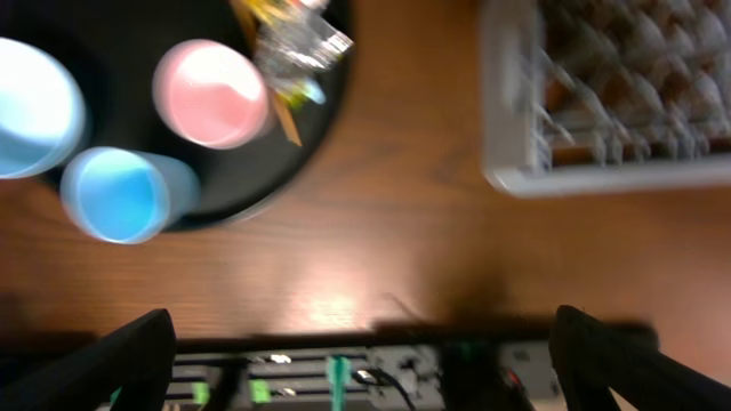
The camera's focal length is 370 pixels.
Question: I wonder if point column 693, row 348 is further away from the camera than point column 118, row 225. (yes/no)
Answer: Yes.

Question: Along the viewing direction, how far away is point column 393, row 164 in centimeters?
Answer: Approximately 37 cm.

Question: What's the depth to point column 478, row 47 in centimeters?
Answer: Approximately 35 cm.

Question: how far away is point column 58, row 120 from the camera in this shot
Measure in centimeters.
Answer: Approximately 36 cm.

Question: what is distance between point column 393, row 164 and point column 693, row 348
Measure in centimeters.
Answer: Approximately 38 cm.

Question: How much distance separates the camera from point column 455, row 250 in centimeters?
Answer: Approximately 39 cm.

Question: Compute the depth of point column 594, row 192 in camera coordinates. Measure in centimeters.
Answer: Approximately 37 cm.

